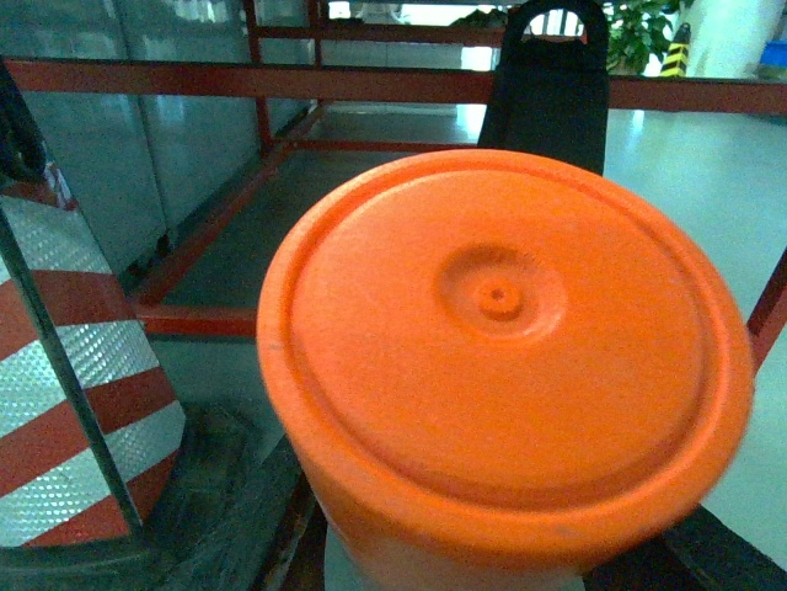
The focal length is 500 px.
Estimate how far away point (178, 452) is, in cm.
69.6
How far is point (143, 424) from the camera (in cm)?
59.9
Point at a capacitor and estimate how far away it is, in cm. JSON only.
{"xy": [499, 357], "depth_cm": 6.0}
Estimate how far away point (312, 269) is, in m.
0.060
